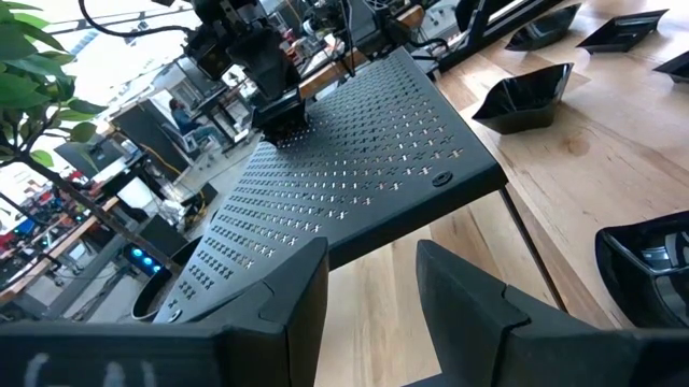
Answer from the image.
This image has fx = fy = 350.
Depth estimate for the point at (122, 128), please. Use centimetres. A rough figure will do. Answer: 456 cm, roughly.
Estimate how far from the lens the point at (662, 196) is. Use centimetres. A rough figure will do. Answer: That's 24 cm.
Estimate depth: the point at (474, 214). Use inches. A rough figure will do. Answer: About 13 in from the camera.
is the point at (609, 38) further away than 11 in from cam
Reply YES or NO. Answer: YES
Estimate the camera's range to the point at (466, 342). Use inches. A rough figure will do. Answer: Roughly 3 in from the viewpoint.
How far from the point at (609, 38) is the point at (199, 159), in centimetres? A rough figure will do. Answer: That's roughly 547 cm.
